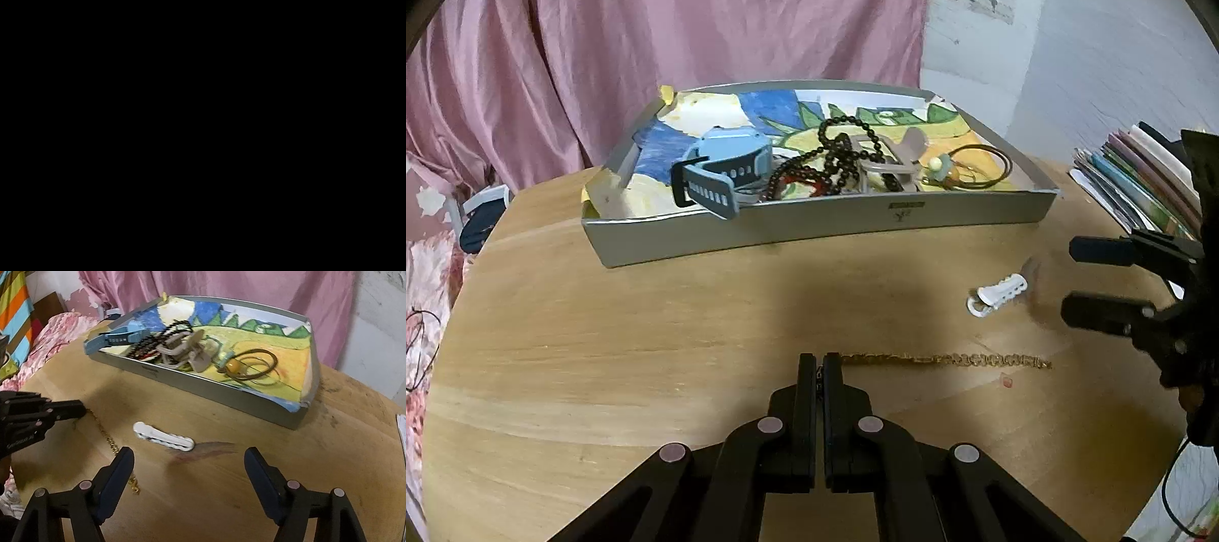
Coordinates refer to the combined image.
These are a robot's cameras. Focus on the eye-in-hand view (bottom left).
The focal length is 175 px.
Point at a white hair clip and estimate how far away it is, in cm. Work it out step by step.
Location: (163, 438)
Edges: (132, 427), (194, 448)
Span in the image = √((194 − 132)² + (448 − 427)²) = 65 px
Real span ≈ 6.0 cm
Distance from the camera = focal length × real span ÷ span in the image = 175 × 6.0 ÷ 65 = 16.2 cm
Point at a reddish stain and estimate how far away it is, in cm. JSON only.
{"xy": [206, 451], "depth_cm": 14.9}
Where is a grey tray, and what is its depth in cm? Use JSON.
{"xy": [206, 387], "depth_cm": 16.7}
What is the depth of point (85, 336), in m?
0.383
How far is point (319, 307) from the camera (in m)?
0.471
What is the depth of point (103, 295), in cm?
97.9
